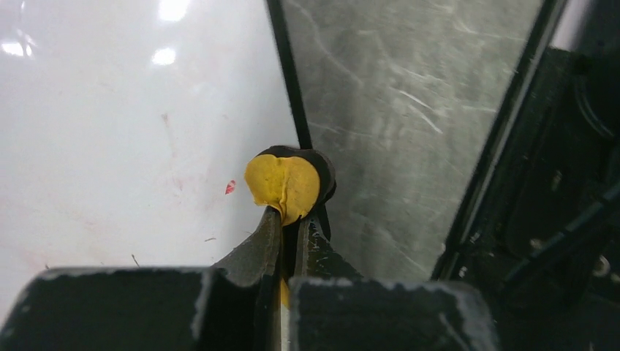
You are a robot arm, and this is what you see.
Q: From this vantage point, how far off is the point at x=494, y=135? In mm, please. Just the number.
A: 174
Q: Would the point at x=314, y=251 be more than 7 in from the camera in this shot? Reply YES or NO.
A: NO
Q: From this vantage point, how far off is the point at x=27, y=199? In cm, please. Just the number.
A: 13.9
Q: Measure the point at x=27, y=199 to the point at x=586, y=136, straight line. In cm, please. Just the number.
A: 26.5
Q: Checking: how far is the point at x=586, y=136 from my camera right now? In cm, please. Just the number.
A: 15.5
